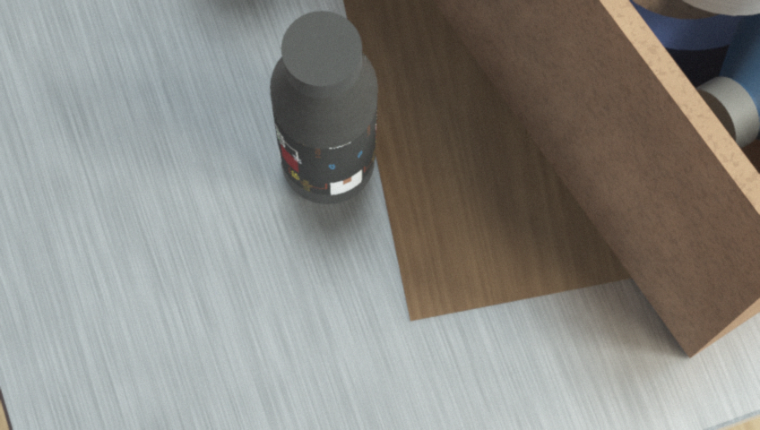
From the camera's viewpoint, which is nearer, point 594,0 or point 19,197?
point 594,0

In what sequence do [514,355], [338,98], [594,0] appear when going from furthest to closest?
[514,355]
[338,98]
[594,0]

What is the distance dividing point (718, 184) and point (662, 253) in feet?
0.320

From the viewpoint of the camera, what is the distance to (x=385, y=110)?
702mm

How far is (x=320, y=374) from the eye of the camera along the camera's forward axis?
2.198 ft

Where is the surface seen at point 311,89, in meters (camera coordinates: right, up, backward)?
(-0.025, 0.047, -0.569)

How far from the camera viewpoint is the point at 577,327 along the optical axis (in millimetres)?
678

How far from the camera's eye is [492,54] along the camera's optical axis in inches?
26.85

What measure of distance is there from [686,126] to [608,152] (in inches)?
3.55

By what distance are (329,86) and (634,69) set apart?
11.1 centimetres

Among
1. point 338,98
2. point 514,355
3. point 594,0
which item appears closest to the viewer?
point 594,0

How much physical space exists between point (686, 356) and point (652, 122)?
0.517ft

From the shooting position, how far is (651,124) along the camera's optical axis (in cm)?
55.7

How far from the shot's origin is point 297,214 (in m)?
0.690

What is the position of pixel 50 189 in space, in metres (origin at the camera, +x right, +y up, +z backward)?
(-0.148, 0.012, -0.691)

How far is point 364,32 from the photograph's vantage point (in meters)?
0.712

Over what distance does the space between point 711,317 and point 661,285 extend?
0.038 metres

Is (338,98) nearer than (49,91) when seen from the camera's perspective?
Yes

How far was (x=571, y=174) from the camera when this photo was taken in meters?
0.677

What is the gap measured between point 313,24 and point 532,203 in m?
0.166

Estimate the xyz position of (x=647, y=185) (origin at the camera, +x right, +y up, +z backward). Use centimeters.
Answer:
(10.4, 1.1, -59.7)

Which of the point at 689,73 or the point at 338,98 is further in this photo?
the point at 689,73

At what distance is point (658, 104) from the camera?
1.771 feet
